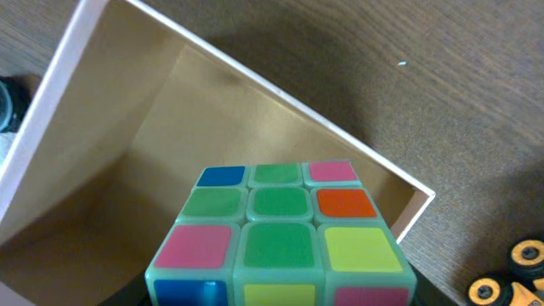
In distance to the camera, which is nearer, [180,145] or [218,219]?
[218,219]

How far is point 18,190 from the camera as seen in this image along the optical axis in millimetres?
152

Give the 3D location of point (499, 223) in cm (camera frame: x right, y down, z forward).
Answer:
(18.1, 5.6, 21.5)

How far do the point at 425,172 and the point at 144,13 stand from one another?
228 millimetres

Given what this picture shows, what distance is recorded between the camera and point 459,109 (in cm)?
21.2

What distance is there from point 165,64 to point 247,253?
19.4 cm

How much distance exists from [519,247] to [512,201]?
0.04 meters

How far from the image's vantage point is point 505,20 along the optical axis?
203mm

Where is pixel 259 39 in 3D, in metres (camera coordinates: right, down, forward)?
(-0.008, -0.092, 0.224)

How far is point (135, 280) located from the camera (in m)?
0.07

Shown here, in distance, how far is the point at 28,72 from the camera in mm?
249

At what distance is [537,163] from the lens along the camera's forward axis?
0.685 feet

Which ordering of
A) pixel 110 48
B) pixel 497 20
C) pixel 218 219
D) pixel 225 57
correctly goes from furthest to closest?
pixel 497 20 > pixel 110 48 > pixel 225 57 > pixel 218 219

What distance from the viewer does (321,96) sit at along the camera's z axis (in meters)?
0.22

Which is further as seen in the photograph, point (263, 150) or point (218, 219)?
point (263, 150)

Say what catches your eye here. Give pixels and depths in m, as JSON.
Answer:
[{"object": "pastel multicoloured puzzle cube", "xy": [276, 247], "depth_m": 0.065}]

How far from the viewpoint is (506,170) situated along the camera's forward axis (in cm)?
21.2

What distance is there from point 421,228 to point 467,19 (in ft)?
0.54
